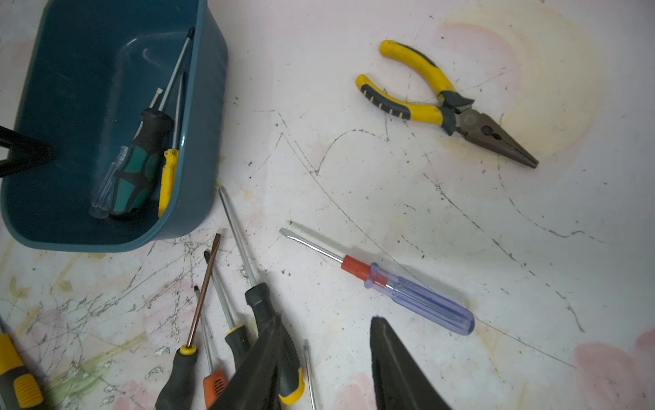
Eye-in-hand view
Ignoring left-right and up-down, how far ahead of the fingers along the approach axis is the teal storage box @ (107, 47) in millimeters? Approx. 243 millimetres.
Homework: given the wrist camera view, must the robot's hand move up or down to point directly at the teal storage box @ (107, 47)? Go up.
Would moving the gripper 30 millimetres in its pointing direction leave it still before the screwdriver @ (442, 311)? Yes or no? yes
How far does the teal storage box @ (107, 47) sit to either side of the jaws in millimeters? Estimate: 251 millimetres to the left.
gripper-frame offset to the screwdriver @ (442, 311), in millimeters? Move 86 millimetres to the right, 56 millimetres down and 56 millimetres forward.
